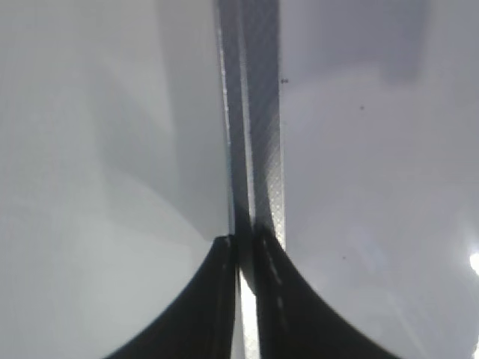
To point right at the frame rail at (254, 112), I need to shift 0.1 in to the right and 1.8 in up.
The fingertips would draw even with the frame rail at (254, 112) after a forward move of 0.7 in.
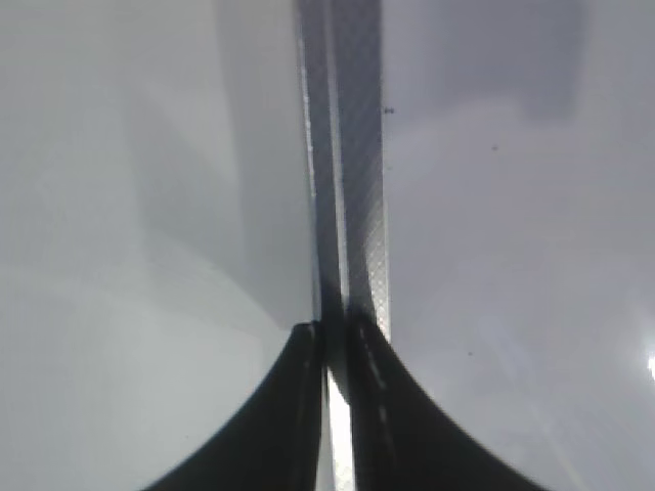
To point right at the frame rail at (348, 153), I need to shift 0.1 in to the right and 1.8 in up.
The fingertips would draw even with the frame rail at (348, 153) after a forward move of 0.9 in.
